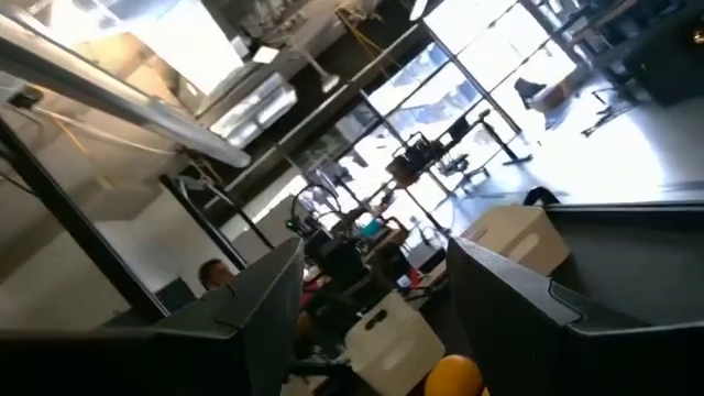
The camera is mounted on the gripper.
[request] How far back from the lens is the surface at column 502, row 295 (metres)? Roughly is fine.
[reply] 0.08m
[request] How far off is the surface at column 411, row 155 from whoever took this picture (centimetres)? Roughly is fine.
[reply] 417cm
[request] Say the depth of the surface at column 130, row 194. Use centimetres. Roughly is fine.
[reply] 357cm
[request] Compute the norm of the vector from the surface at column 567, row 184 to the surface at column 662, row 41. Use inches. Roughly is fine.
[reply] 54in
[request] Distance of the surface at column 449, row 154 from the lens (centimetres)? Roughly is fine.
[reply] 418cm
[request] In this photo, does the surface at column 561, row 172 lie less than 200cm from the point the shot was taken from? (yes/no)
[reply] No
